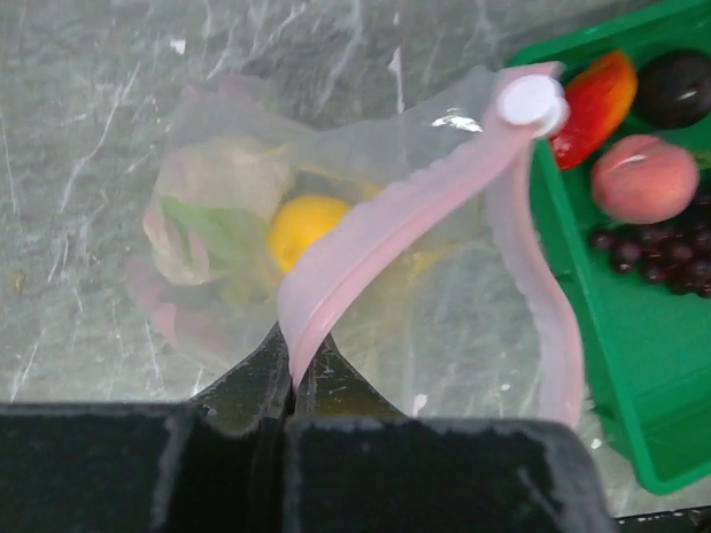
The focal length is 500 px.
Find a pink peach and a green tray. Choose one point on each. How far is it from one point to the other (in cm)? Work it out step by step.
Pink peach: at (647, 171), depth ~ 37.7 cm
Green tray: at (701, 365), depth ~ 46.3 cm
Gap in the image plane ~ 20.0 cm
Depth gap = 46.3 - 37.7 = 8.6 cm
Straight-line distance = sqrt(gap in the image plane**2 + depth gap**2) = sqrt(20.0**2 + 8.6**2) = 21.8 cm
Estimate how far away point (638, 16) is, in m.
0.379
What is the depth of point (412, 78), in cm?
42.0
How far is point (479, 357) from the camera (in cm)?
43.5
